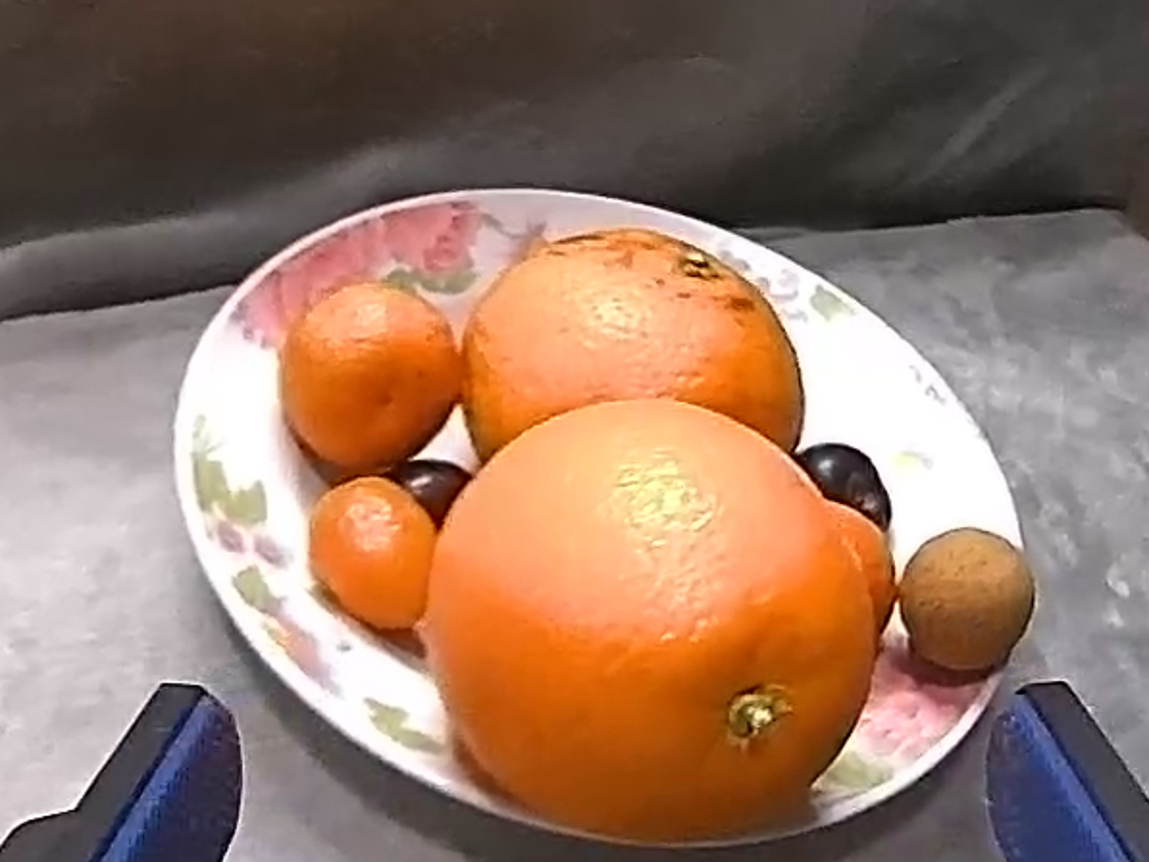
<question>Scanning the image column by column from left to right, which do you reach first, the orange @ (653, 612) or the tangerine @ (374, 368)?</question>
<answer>the tangerine</answer>
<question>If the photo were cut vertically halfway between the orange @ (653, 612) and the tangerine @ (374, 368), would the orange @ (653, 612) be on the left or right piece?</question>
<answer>right</answer>
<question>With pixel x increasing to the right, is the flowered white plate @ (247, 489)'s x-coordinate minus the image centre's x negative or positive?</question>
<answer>negative</answer>
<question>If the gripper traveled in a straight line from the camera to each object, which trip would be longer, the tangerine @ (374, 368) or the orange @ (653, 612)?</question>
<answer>the tangerine</answer>
